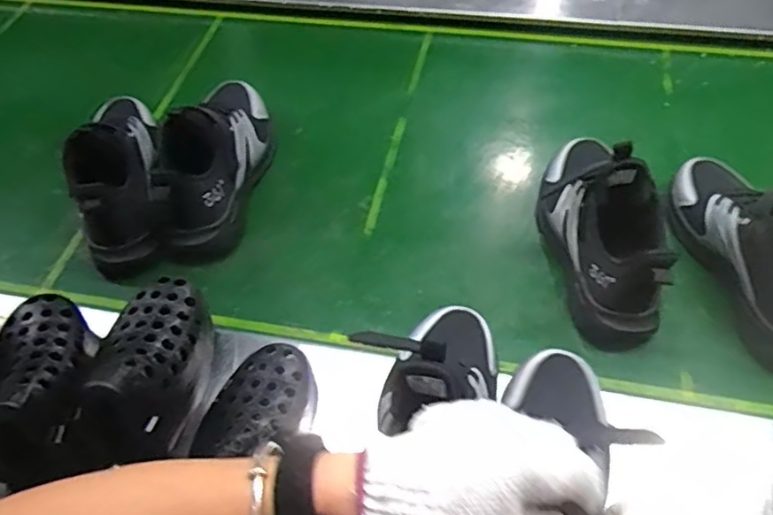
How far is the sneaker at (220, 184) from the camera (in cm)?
68.2
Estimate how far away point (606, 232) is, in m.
0.551
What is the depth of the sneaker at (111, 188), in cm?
69.0
